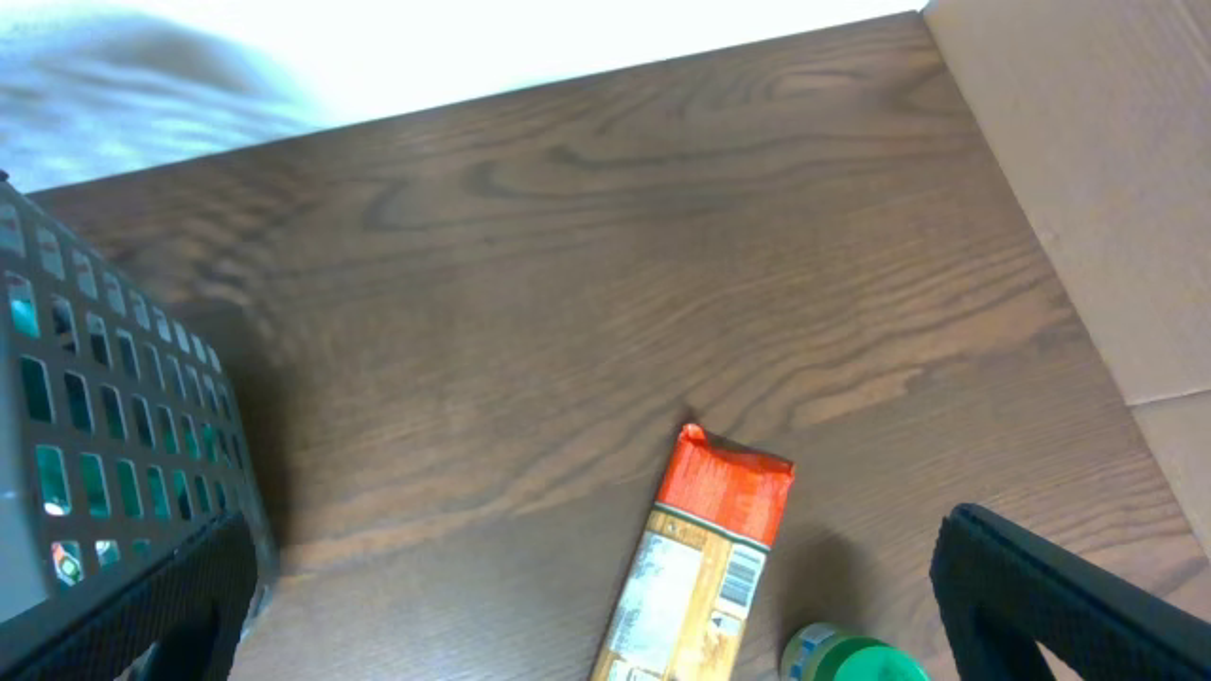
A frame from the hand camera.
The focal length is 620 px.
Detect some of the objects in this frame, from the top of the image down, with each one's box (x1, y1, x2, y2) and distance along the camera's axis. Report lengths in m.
1. cardboard box: [925, 0, 1211, 550]; 0.456 m
2. gray plastic basket: [0, 176, 276, 624]; 0.266 m
3. red snack bar package: [590, 424, 795, 681]; 0.406 m

